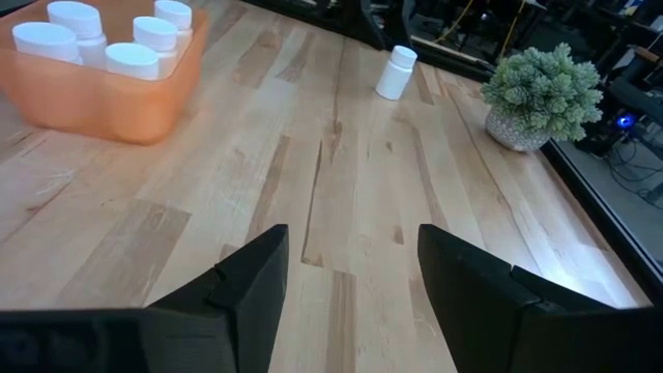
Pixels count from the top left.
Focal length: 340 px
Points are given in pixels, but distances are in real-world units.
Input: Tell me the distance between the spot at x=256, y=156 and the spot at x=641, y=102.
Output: 398.7 centimetres.
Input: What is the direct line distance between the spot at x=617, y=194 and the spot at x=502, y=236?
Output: 326.7 centimetres.
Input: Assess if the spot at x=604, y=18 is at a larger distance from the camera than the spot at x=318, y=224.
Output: Yes.
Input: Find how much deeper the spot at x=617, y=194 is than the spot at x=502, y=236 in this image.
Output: 240.5 centimetres.
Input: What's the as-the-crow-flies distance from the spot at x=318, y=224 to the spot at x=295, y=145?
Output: 10.9 centimetres.
